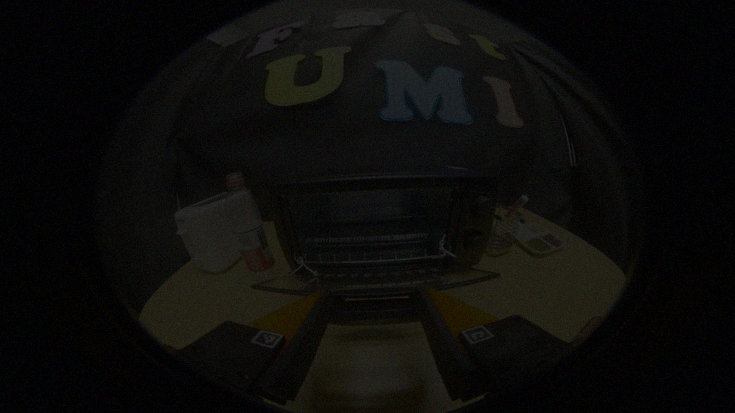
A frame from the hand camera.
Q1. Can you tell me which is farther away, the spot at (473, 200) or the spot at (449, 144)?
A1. spot at (449, 144)

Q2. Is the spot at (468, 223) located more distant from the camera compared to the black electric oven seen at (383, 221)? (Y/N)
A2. N

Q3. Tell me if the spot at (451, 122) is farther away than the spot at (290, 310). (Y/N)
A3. Y

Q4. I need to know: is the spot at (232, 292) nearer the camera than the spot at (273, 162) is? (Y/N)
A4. Y

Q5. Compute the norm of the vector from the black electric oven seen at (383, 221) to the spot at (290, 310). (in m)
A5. 0.415

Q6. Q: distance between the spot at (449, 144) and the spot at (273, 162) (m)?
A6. 0.636

